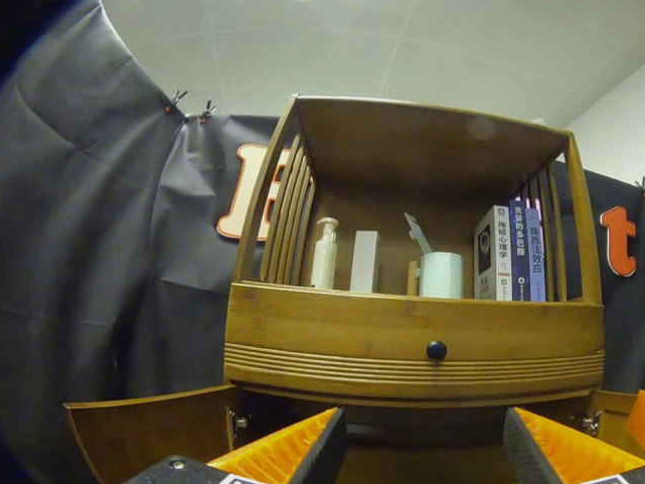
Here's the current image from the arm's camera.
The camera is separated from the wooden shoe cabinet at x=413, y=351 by 35.0 centimeters.
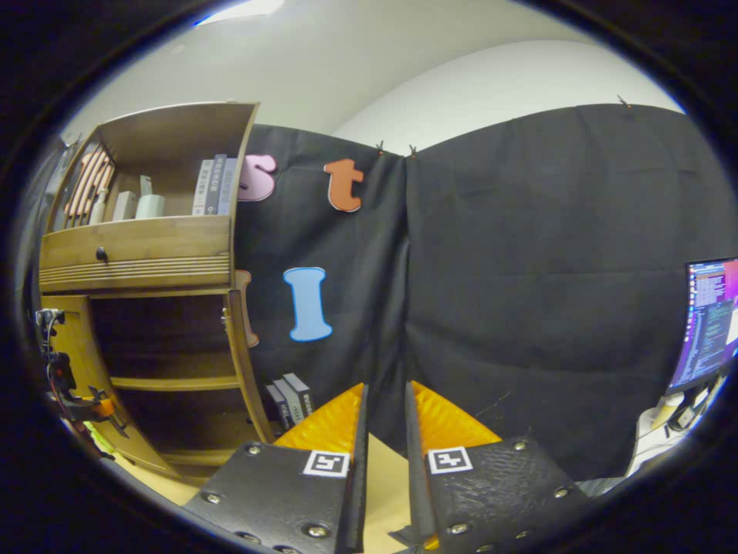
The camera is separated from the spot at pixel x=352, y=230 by 104.4 centimeters.
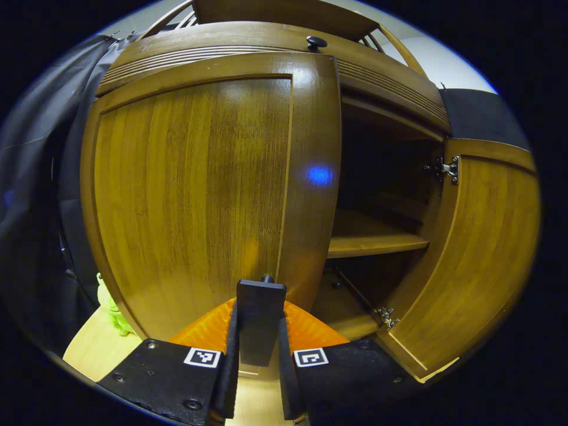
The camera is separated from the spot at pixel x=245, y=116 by 11.4 centimeters.
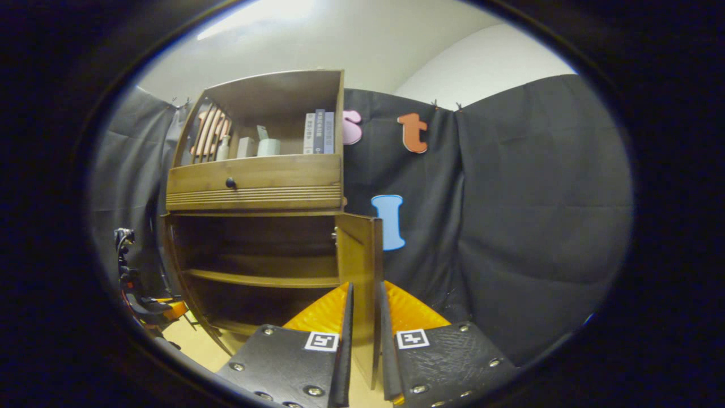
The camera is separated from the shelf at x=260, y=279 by 43.9 centimeters.
